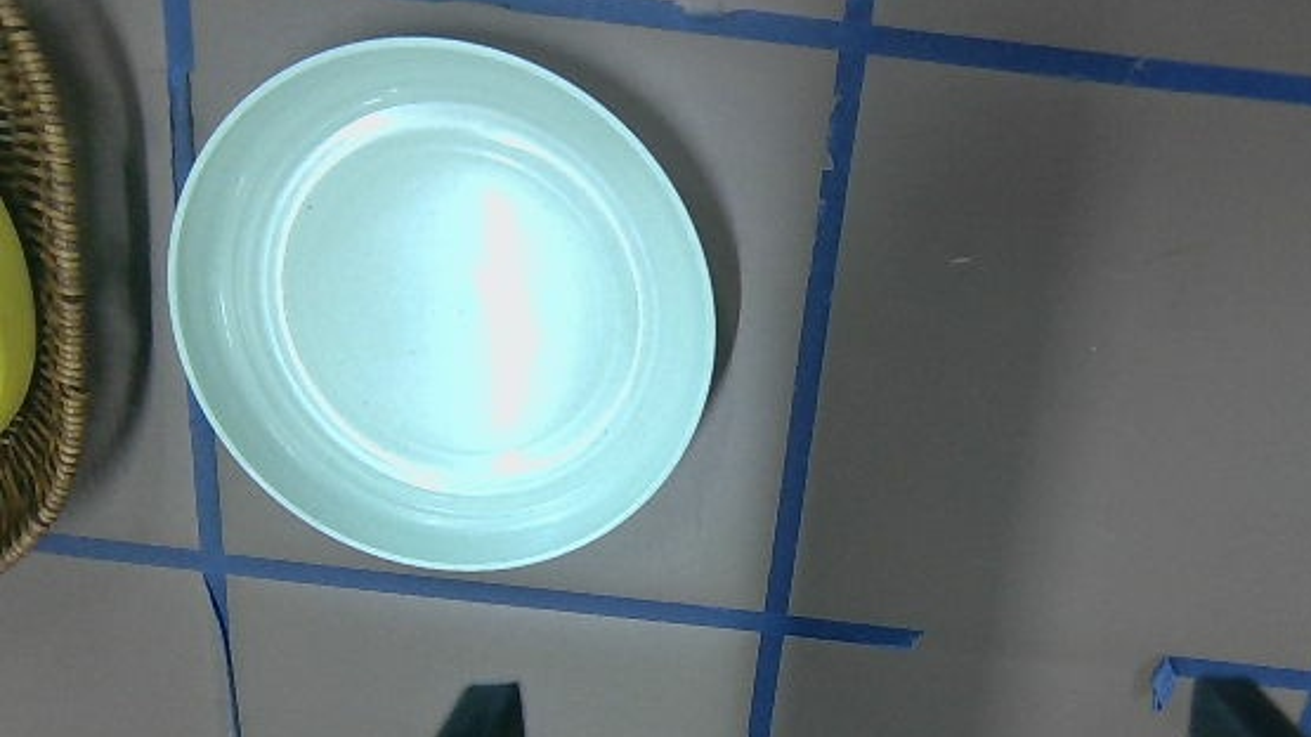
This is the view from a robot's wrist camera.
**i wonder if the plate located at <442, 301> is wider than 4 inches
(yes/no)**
Yes

